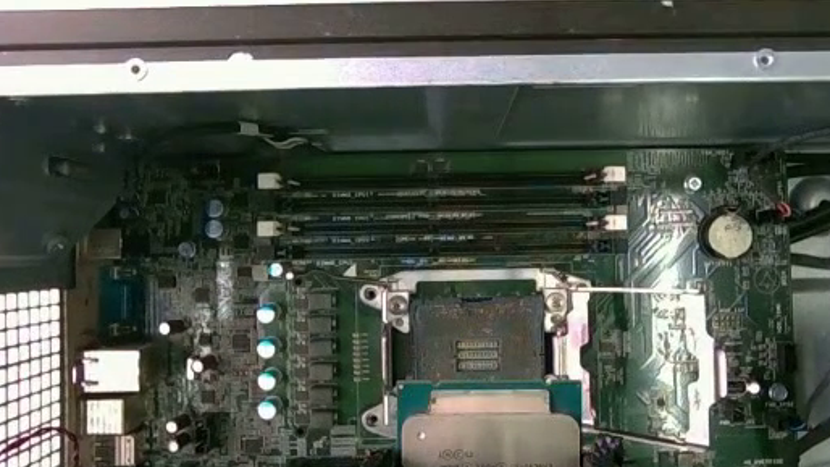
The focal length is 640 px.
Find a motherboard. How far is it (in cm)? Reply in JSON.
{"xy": [280, 293], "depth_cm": 28.6}
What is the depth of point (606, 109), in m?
0.218
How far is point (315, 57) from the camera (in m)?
0.139
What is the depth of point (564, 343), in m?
0.278
